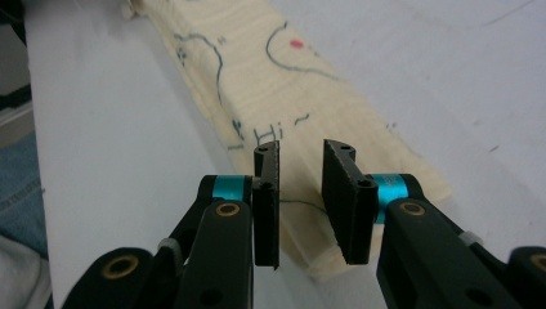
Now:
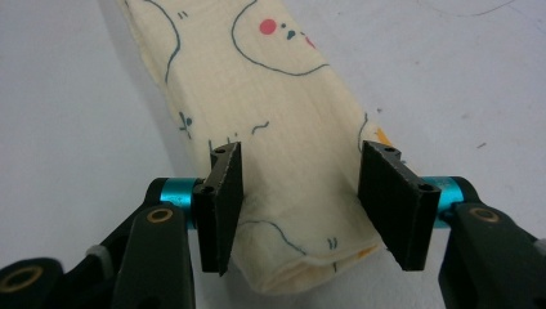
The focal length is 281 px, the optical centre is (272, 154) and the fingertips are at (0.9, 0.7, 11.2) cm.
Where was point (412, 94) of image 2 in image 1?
[425, 107]
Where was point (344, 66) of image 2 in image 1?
[360, 88]
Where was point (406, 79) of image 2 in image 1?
[418, 93]
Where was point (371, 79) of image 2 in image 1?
[386, 97]
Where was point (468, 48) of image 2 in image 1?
[477, 58]
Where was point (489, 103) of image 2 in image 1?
[501, 108]
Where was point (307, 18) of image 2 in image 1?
[325, 48]
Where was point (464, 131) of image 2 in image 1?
[476, 137]
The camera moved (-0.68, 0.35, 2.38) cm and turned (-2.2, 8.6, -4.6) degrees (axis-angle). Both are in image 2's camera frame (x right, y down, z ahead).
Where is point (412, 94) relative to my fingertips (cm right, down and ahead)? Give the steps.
Same point in image 1: (425, 107)
Lens distortion: small
Without the rotation = (425, 107) rotated by (2.2, -8.6, 4.6) degrees = (378, 109)
Disparity in x = 378 - 412 = -34 px
Pixels from centre = 378 - 272 = 106 px
Depth = (focal length · move right - pixels from centre · move ahead) / disparity = (281 · (-0.68) - 106 · 2.38) / (-34) = (-191.08 - 252.28) / (-34) = -443.36 / (-34) = 13.0 cm
Right of the camera = (x - centre x) · depth / focal length = (412 - 272) · 13.0 / 281 = 6.5 cm
Down from the camera = (y - centre y) · depth / focal length = (94 - 154) · 13.0 / 281 = -2.8 cm
Offset = (right, down, depth) - fingertips = (6.5, -2.8, 13.0) - (0.9, 0.7, 11.2) = (5.6, -3.5, 1.8) cm
Would closing now pinch that exact spot? no
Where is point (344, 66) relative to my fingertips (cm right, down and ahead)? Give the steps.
Same point in image 1: (360, 88)
Lens distortion: small
Without the rotation = (360, 88) rotated by (2.2, -8.6, 4.6) degrees = (321, 85)
Disparity in x = 321 - 344 = -23 px
Pixels from centre = 321 - 272 = 49 px
Depth = (focal length · move right - pixels from centre · move ahead) / disparity = (281 · (-0.68) - 49 · 2.38) / (-23) = (-191.08 - 116.62) / (-23) = -307.7 / (-23) = 13.4 cm
Right of the camera = (x - centre x) · depth / focal length = (344 - 272) · 13.4 / 281 = 3.4 cm
Down from the camera = (y - centre y) · depth / focal length = (66 - 154) · 13.4 / 281 = -4.2 cm
Offset = (right, down, depth) - fingertips = (3.4, -4.2, 13.4) - (0.9, 0.7, 11.2) = (2.5, -4.9, 2.2) cm
Would closing now pinch that exact spot? no
